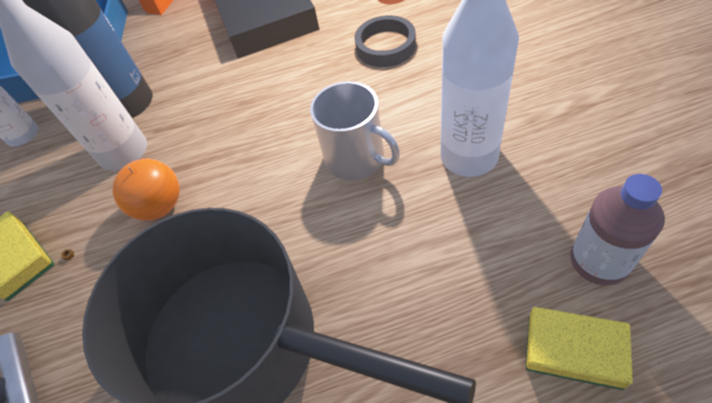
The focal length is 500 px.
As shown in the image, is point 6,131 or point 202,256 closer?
point 202,256

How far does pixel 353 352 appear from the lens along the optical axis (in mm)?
403

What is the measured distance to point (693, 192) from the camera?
58.7cm

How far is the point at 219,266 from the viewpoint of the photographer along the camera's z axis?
608 mm

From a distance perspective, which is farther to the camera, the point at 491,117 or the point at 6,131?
the point at 6,131

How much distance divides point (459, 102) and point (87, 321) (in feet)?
1.412

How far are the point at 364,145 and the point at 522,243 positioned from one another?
0.718 ft

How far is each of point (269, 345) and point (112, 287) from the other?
171 millimetres

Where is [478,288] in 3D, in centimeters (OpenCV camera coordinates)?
(13.6, 9.7, 55.5)

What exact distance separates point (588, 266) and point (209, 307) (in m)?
0.421

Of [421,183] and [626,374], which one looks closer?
[626,374]

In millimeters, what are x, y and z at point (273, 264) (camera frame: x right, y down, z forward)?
(-97, 75, 589)

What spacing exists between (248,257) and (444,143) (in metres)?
0.276

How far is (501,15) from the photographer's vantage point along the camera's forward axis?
1.533ft

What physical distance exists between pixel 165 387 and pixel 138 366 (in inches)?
1.43

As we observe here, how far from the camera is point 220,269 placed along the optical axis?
0.605 m

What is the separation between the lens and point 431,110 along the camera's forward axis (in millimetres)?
713

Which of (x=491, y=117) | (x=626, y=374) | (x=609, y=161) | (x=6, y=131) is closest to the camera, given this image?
(x=626, y=374)

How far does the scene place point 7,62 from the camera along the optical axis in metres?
0.906

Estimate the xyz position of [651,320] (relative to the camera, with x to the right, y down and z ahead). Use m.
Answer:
(0.303, 0.122, 0.512)

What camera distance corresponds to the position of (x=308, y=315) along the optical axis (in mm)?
525

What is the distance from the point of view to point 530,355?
19.03 inches

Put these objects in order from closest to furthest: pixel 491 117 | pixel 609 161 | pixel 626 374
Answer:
pixel 626 374, pixel 491 117, pixel 609 161
